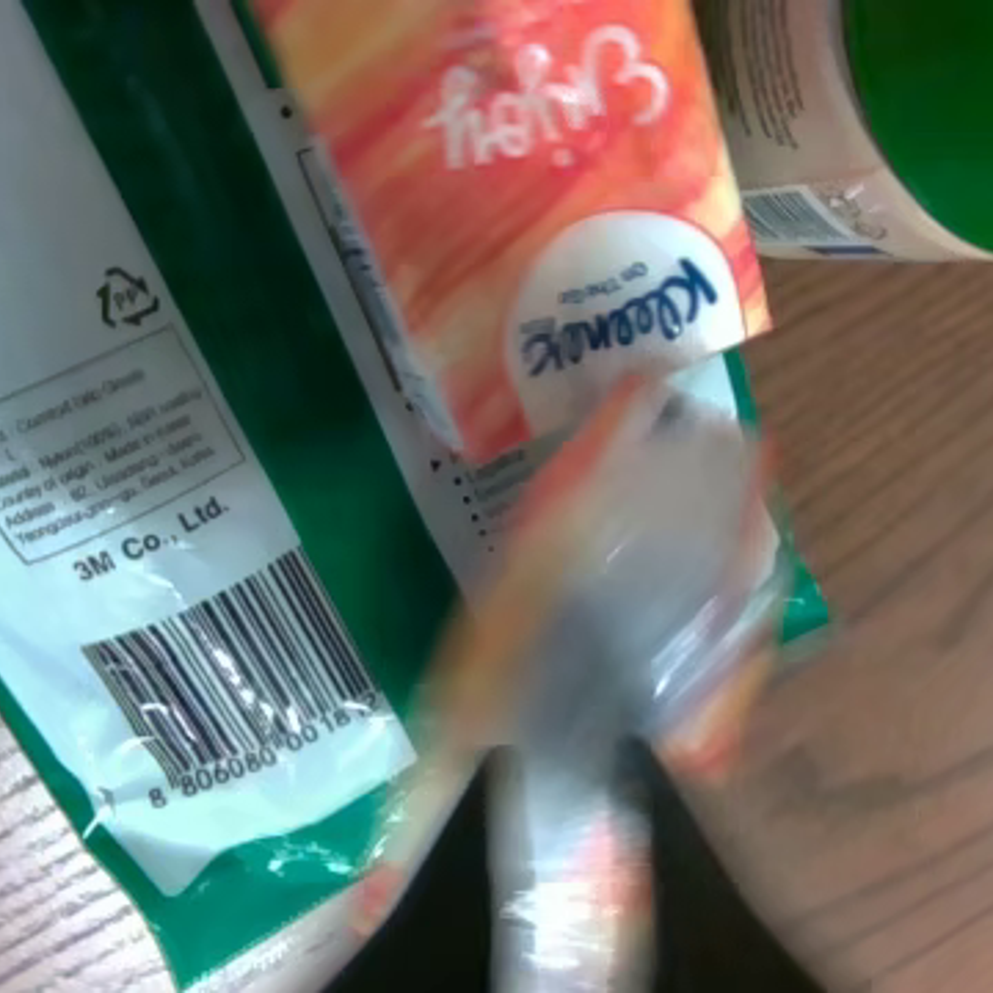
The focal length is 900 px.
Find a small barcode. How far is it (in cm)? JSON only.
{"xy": [235, 679], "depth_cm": 14.2}
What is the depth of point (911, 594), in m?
0.209
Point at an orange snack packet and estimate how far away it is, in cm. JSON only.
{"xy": [511, 114], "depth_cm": 11.0}
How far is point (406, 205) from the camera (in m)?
0.114
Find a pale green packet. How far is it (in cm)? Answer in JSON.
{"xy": [45, 302], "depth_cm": 12.2}
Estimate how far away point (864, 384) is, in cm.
19.0
